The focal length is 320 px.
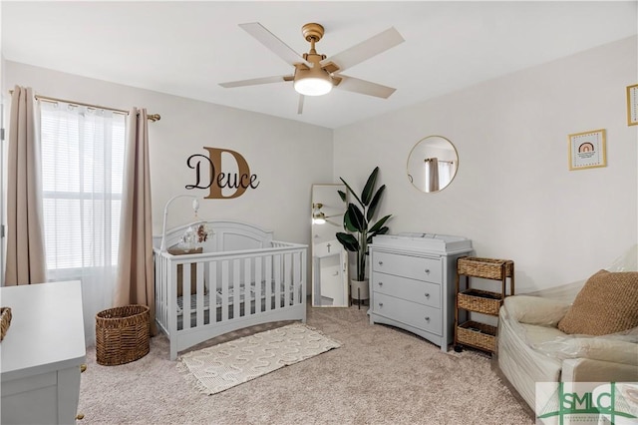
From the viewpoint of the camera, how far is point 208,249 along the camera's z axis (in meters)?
3.37

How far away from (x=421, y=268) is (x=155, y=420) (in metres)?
2.23

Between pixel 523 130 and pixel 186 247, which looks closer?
pixel 523 130

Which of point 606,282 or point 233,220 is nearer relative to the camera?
point 606,282

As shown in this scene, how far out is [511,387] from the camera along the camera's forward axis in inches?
80.8

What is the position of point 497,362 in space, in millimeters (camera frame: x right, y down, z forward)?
(1255, 1052, 2273)

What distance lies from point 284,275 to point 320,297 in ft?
3.08

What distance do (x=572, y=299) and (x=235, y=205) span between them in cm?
316

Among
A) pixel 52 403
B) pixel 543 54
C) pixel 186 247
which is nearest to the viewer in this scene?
pixel 52 403

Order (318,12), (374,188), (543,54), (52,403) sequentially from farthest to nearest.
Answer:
(374,188), (543,54), (318,12), (52,403)

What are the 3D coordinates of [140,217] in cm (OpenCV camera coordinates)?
(-158, 5, 286)

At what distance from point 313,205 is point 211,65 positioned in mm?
2110

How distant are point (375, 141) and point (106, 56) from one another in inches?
109

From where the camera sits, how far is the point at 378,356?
2.59 meters

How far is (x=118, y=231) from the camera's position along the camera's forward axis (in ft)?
9.46

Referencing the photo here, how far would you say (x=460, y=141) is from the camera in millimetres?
3127

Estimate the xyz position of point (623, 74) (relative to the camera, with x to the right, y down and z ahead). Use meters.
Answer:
(2.06, -0.94, 2.20)

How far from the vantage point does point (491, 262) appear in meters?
2.63

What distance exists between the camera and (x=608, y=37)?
2.18 meters

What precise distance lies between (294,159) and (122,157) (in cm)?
192

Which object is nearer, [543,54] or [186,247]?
[543,54]

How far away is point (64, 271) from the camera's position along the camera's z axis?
8.70 ft

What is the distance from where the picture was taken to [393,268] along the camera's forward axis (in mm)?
3152
